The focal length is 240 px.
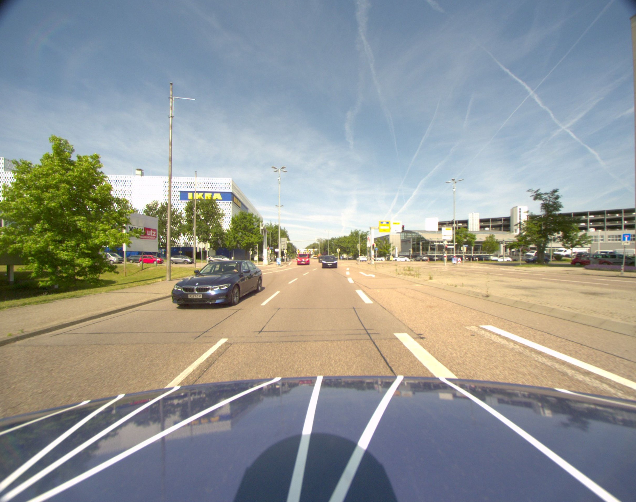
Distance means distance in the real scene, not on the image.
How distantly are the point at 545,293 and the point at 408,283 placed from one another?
584 cm

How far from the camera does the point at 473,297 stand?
323 inches

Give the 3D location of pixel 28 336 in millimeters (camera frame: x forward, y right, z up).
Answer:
(4952, -5985, -1766)

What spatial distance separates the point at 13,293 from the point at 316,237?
2000 inches

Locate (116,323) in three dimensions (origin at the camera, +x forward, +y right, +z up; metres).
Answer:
(6.10, -5.14, -1.87)

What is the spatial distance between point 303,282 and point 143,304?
843 cm

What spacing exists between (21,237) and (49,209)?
8.41 ft

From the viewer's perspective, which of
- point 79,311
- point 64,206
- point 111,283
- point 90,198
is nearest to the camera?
point 79,311

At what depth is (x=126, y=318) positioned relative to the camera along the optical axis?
6.64 meters

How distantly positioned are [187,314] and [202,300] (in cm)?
83

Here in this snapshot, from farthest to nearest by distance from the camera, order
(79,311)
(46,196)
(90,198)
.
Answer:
(90,198)
(46,196)
(79,311)

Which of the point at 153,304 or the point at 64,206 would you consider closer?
the point at 153,304

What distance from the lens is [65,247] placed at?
12.4 m

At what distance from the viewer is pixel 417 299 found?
8.48m

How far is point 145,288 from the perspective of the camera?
11671mm

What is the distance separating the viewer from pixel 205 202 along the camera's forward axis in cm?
6951

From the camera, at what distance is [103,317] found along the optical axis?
646 centimetres

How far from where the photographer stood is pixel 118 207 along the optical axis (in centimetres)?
1459

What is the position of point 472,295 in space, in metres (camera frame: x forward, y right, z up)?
(8.26, 5.48, -1.58)

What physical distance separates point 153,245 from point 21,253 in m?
18.1

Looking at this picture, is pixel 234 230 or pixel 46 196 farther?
pixel 234 230

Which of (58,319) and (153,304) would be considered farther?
(153,304)

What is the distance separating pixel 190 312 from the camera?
727 cm
